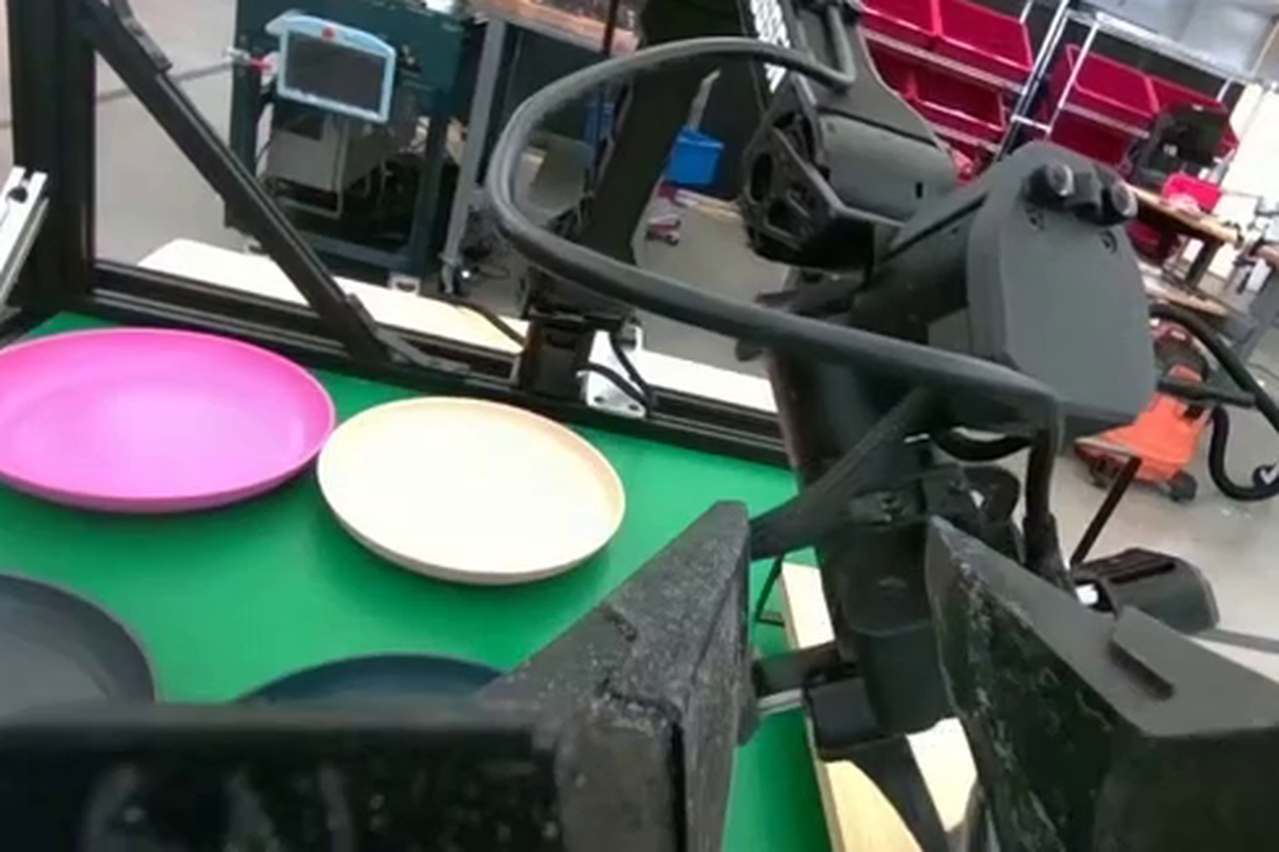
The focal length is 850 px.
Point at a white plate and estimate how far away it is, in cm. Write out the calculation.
Pixel: (474, 495)
Edge pixels: (321, 477), (623, 505)
Size in the image = √((623 - 321)² + (505 - 477)²) = 303 px
Physical size ≈ 18.5 cm
Distance from the camera = focal length · physical size / size in the image = 850 · 18.5 / 303 = 51.9 cm
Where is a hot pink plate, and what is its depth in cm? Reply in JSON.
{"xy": [116, 419], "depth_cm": 50.9}
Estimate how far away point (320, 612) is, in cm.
43.7
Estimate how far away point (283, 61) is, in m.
2.24
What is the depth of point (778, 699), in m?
0.29
